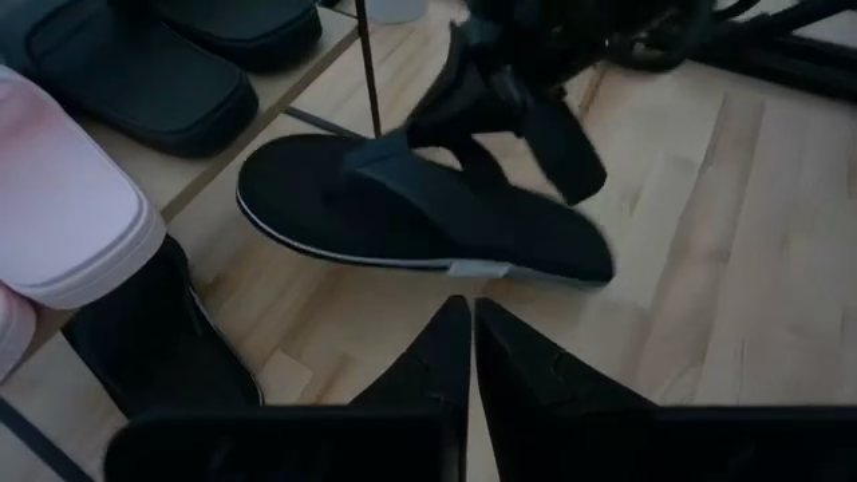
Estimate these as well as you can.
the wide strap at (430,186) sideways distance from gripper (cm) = 1 to the left
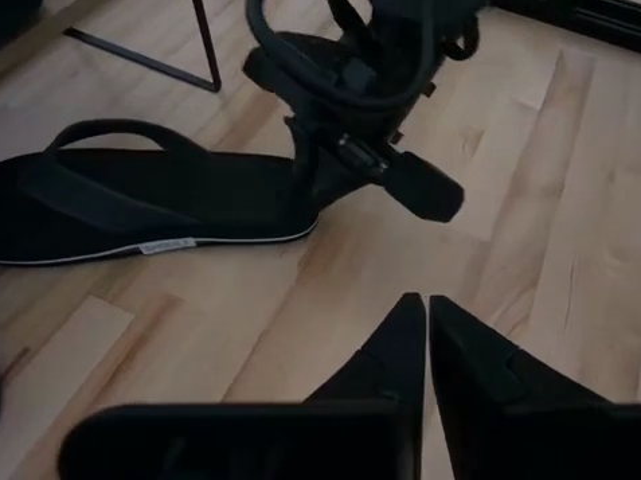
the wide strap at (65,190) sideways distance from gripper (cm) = 27 to the left
